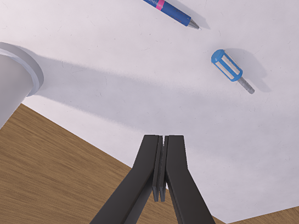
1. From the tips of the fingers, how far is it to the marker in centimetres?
Roughly 22.6 cm
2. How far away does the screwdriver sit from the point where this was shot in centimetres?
Roughly 31.6 cm
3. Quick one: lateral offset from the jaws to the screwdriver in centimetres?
Right by 7.6 cm
